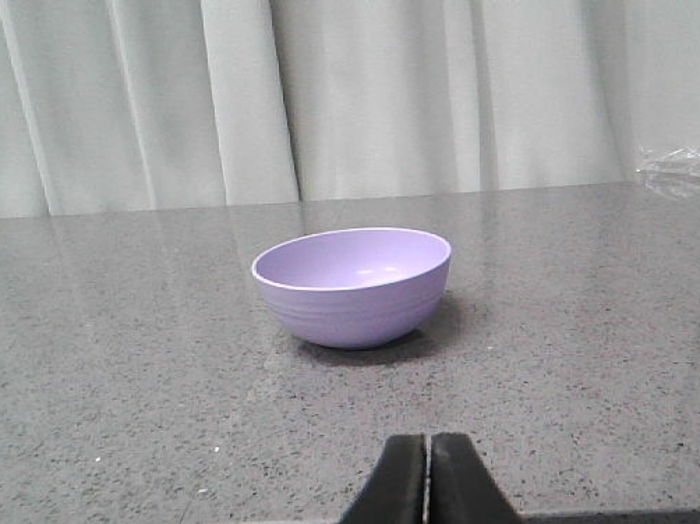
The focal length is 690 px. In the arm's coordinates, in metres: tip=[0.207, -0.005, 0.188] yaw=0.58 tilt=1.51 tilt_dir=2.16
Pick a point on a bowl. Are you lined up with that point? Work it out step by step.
Bowl: pixel (345, 289)
Where the gripper would land if lowered vertically: below the image
Offset right in the image ≈ -0.049 m
Offset up in the image ≈ 0.272 m
Image right, in the arm's axes = (cos(yaw), sin(yaw)) = (cos(0.58), sin(0.58)) = (0.836, 0.548)
Image up, in the arm's axes = (-sin(yaw), cos(yaw)) = (-0.548, 0.836)
Move = offset right × image right + offset up × image up = -0.049 × (0.836, 0.548) + 0.272 × (-0.548, 0.836) = (-0.190, 0.201) m
Goal = tip + move = (0.207, -0.005) + (-0.190, 0.201) = (0.017, 0.196) m
Distance to move = √((-0.190)² + 0.201²) = 0.277 m
Lined up (within 0.02 m)? 0.277 ≥ 0.02, so no
